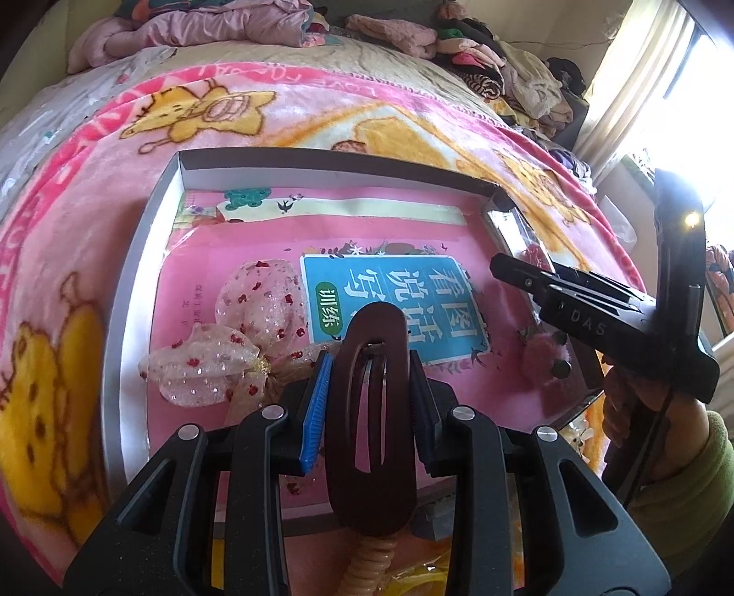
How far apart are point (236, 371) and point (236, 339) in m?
0.013

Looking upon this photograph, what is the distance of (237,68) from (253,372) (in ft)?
1.729

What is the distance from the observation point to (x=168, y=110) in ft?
0.824

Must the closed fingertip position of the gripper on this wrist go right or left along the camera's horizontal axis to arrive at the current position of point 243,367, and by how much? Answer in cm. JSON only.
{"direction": "left", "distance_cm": 4.9}

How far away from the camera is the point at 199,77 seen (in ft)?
0.983

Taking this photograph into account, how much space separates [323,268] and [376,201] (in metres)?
0.089

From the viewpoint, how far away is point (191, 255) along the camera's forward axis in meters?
0.156

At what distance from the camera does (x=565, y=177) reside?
48.5 centimetres

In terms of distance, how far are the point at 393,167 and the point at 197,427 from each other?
0.752 feet

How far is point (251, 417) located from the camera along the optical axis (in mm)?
71

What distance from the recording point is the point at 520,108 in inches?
46.53

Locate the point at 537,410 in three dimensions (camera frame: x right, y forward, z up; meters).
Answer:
(0.126, 0.168, -0.087)

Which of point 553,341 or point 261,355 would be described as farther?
point 553,341

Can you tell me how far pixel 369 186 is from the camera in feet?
0.759

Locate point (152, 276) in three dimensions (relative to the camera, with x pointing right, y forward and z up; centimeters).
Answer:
(-12.6, 13.2, 0.9)

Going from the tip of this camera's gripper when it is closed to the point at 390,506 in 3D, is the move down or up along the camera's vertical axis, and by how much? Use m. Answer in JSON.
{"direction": "down", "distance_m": 0.034}

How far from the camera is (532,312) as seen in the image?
21.4cm

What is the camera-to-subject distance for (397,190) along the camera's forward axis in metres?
0.241

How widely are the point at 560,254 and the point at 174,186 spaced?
1.352 ft

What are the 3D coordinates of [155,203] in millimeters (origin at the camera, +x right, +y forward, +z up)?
(-131, 133, 55)

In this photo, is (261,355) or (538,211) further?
(538,211)

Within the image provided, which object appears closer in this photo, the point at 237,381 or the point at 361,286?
the point at 237,381

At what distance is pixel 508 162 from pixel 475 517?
0.542m

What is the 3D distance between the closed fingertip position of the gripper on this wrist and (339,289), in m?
0.058

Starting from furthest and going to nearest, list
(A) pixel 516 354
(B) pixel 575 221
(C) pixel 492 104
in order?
(C) pixel 492 104
(B) pixel 575 221
(A) pixel 516 354

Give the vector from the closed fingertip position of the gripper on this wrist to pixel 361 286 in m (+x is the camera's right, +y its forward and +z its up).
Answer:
(-0.003, 0.048, 0.038)

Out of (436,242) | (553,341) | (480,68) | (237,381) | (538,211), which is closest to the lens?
(237,381)
